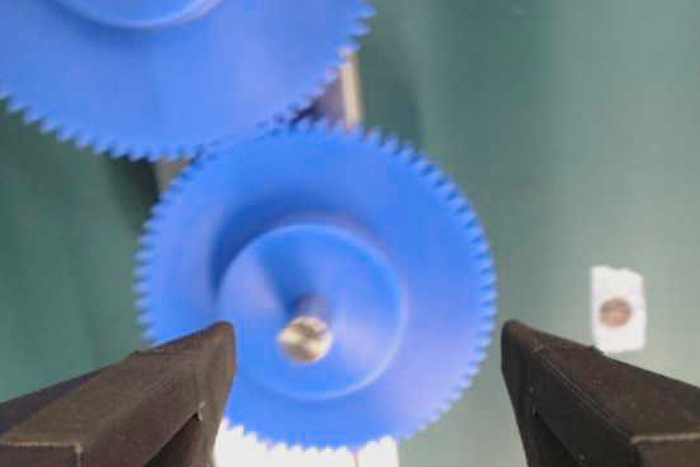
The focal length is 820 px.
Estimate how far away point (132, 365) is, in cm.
13.5
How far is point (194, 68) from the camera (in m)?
0.212
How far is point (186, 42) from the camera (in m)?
0.209
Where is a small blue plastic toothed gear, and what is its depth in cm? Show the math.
Position in the image: (318, 236)
Edges: (202, 159), (445, 409)
Apparent size = sqrt((445 - 202)^2 + (409 - 159)^2) = 349 px
Actual size: about 10.0 cm
Depth = focal length * actual size / apparent size = 820 * 10.0 / 349 = 23.5 cm
